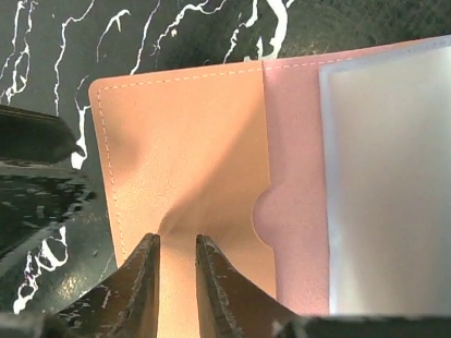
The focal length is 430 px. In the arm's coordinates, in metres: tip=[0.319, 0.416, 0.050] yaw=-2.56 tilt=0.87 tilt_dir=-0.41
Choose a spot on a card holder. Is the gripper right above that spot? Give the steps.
Card holder: pixel (401, 109)
Going straight down, the gripper lands at: (189, 243)
Gap right in the picture ~ 0.065 m
Gap up in the picture ~ 0.047 m
Picture right, in the arm's axes = (cos(yaw), sin(yaw)) = (cos(-2.56), sin(-2.56)) = (-0.836, -0.549)
Picture up, in the arm's axes = (-sin(yaw), cos(yaw)) = (0.549, -0.836)
Move = gap right * picture right + gap up * picture up = 0.065 * (-0.836, -0.549) + 0.047 * (0.549, -0.836) = (-0.029, -0.075) m
Target = tip + move = (0.319, 0.416) + (-0.029, -0.075) = (0.290, 0.341) m
Distance to move = sqrt((-0.029)**2 + (-0.075)**2) = 0.080 m
Lined up (within 0.02 m)? 0.080 >= 0.02, so no
